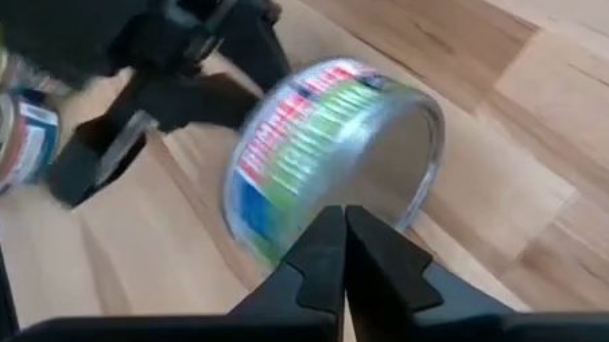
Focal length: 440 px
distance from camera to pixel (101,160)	18.0 centimetres
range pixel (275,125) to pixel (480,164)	9.0 centimetres
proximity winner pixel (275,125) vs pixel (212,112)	pixel (275,125)
